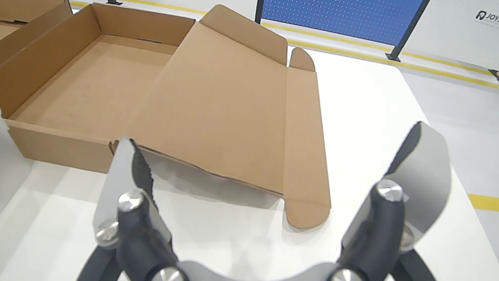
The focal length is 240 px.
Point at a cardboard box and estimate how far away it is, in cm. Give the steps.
Location: (209, 94)
Edge pixels: (17, 53), (322, 133)
Apparent span = √((322 - 17)² + (133 - 53)²) = 315 px
True span ≈ 48.1 cm
Depth = focal length × true span / apparent span = 240 × 48.1 / 315 = 36.6 cm
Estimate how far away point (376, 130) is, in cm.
42.6
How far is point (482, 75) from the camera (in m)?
2.481
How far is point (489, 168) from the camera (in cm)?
150.8
